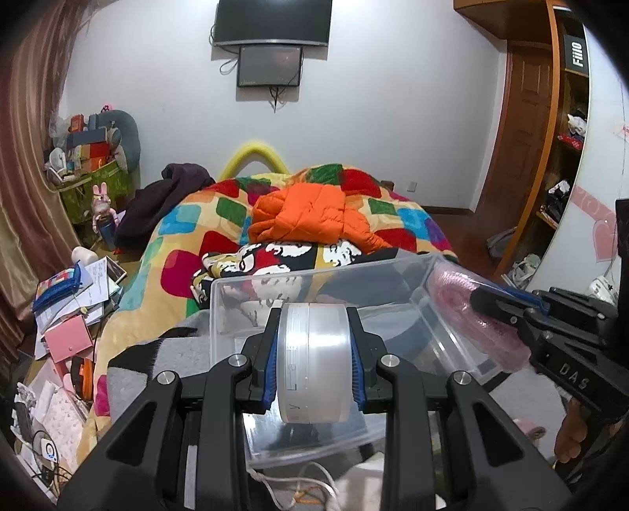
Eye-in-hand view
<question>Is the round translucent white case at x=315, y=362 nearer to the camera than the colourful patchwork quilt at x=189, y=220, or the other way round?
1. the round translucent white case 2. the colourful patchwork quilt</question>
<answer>1.</answer>
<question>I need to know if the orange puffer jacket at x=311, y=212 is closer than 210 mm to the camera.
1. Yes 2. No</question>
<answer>2.</answer>
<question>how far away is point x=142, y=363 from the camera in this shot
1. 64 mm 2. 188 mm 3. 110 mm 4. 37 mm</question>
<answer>2.</answer>
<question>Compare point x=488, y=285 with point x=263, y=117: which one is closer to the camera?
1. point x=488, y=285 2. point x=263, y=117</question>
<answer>1.</answer>
